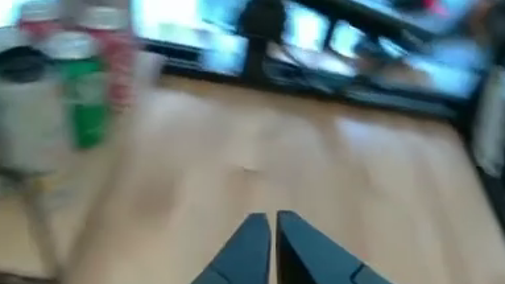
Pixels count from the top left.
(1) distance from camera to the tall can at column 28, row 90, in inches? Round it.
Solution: 13 in
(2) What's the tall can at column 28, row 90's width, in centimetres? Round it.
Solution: 5 cm
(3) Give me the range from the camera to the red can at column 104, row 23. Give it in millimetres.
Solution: 473 mm
